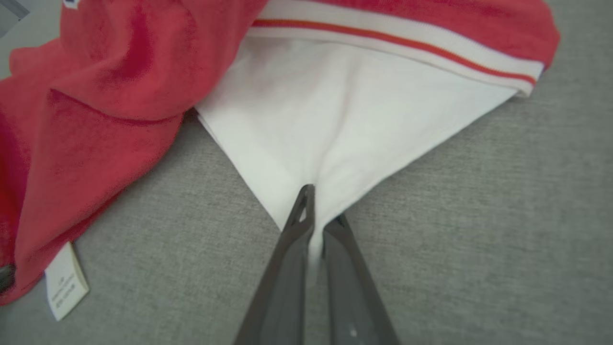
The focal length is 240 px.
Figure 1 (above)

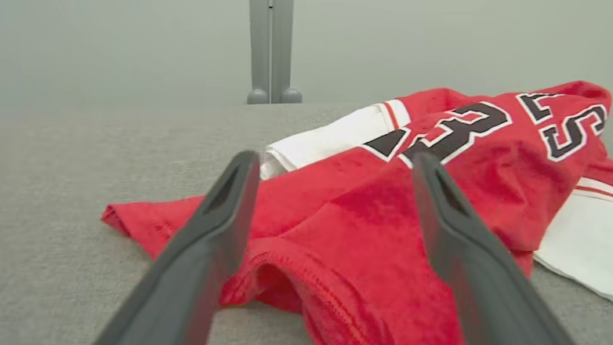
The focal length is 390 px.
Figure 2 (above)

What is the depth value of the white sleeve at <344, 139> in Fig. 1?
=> Its depth is about 10.4 cm.
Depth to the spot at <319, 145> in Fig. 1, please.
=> The camera is 10.7 cm from the spot at <319, 145> in Fig. 1.
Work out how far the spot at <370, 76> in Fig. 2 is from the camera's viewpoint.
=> The depth is 77.6 cm.
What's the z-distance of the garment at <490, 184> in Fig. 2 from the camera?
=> Approximately 22.3 cm.
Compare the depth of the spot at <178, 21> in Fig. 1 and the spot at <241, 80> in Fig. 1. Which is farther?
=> Looks like the spot at <241, 80> in Fig. 1.
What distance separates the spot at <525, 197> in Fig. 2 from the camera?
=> 21.6 cm.
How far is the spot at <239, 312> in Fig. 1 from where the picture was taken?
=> Roughly 9.5 cm.
